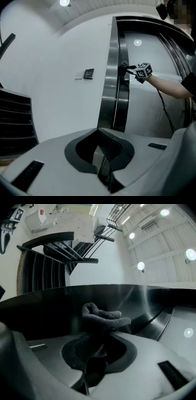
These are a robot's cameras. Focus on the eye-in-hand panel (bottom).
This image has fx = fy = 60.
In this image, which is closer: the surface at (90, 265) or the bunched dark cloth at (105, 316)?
the bunched dark cloth at (105, 316)
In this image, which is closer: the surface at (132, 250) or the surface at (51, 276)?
the surface at (51, 276)
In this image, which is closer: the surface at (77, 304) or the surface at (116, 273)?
the surface at (77, 304)
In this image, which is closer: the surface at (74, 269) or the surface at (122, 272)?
the surface at (74, 269)
